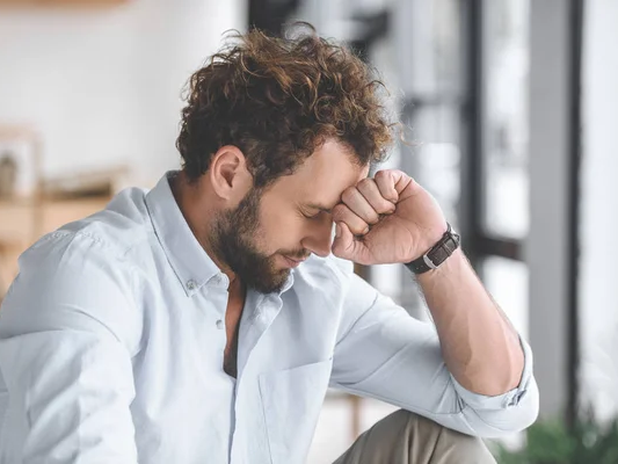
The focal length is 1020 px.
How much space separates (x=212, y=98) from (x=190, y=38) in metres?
3.16

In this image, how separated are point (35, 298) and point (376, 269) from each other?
13.0 feet

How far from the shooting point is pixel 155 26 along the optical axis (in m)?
4.67

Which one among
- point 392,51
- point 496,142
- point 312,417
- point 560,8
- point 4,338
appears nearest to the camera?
point 4,338

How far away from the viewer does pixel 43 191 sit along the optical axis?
4.33m

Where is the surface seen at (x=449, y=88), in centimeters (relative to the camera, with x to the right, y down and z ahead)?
(59, -60, 430)

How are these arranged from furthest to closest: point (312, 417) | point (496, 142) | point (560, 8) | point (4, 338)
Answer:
1. point (496, 142)
2. point (560, 8)
3. point (312, 417)
4. point (4, 338)

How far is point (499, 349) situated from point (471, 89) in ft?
8.55

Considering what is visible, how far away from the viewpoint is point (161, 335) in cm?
155

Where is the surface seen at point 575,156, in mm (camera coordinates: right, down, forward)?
(715, -204, 2750)

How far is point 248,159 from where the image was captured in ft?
5.23

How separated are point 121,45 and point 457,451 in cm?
339

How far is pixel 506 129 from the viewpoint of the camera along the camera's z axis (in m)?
3.80

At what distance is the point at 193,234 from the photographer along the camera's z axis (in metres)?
1.59

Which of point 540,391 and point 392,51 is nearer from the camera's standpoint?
point 540,391

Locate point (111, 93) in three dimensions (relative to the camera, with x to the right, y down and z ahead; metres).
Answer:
(-0.89, -0.63, 4.62)

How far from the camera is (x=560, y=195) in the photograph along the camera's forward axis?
2.81 meters

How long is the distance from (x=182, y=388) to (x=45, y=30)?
3338 mm

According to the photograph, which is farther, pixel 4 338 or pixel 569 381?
pixel 569 381

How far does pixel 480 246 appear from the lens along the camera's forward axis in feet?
13.2

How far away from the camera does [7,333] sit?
140 centimetres

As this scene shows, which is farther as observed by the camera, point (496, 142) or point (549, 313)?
point (496, 142)

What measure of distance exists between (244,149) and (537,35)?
1.52 metres
